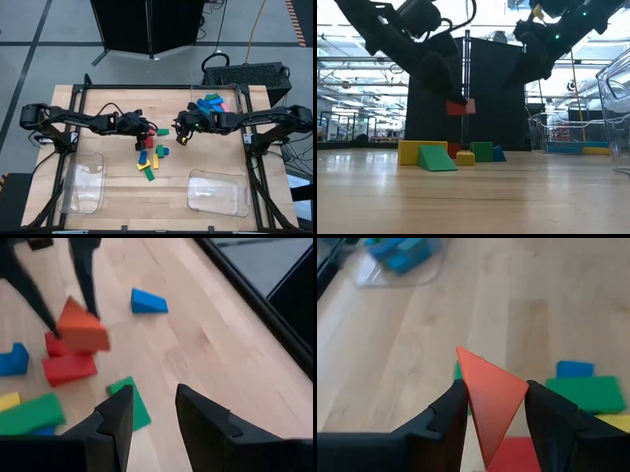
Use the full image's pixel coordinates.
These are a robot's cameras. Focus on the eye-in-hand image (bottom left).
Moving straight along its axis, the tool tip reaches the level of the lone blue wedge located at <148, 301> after 24.4 cm.
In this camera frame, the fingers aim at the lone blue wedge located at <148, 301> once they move up.
